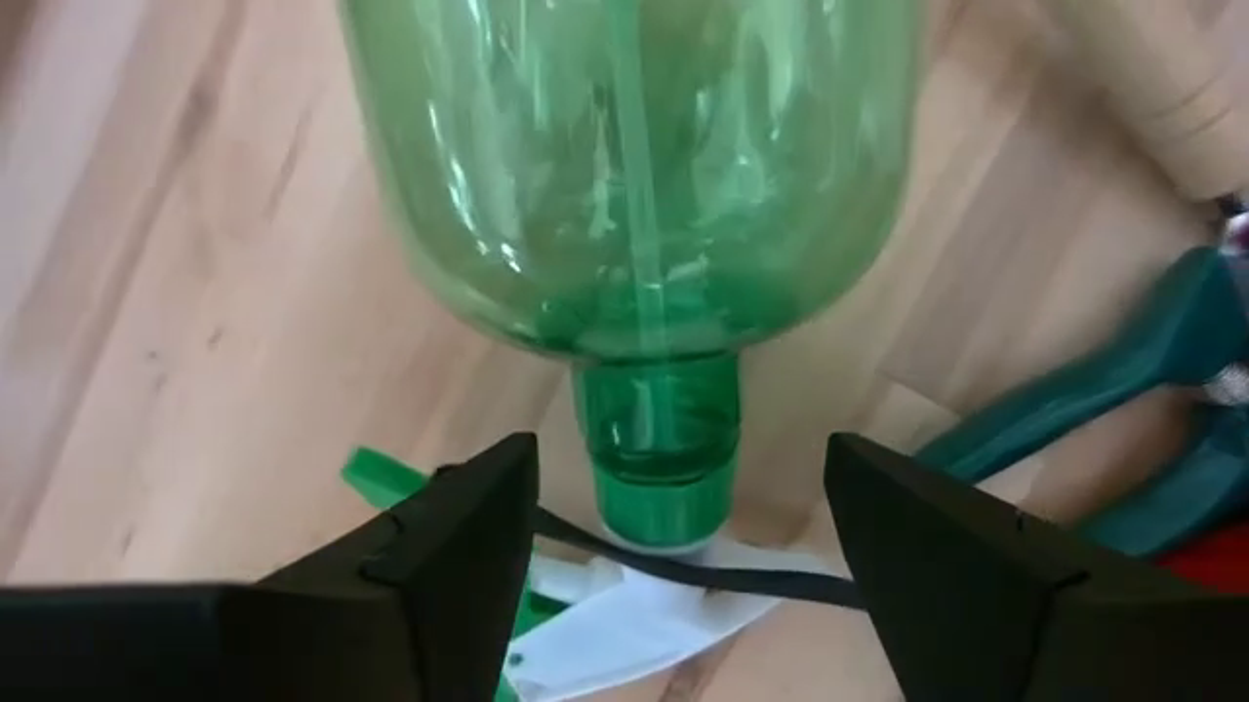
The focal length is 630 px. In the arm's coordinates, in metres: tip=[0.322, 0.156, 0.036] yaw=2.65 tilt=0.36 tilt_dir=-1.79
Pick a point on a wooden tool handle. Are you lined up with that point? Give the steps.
Wooden tool handle: pixel (1152, 57)
Spot straight below the gripper: (688, 460)
Error right in the image ≈ 0.093 m
Error up in the image ≈ 0.078 m
Image right, in the arm's axes = (cos(yaw), sin(yaw)) = (cos(2.65), sin(2.65)) = (-0.882, 0.472)
Image up, in the arm's axes = (-sin(yaw), cos(yaw)) = (-0.472, -0.882)
Move = error right * image right + error up * image up = 0.093 * (-0.882, 0.472) + 0.078 * (-0.472, -0.882) = (-0.119, -0.025) m
New position = tip + move = (0.322, 0.156) + (-0.119, -0.025) = (0.203, 0.131) m
Length of the move = sqrt((-0.119)^2 + (-0.025)^2) = 0.122 m
Lined up (within 0.02 m)? 0.122 >= 0.02, so no
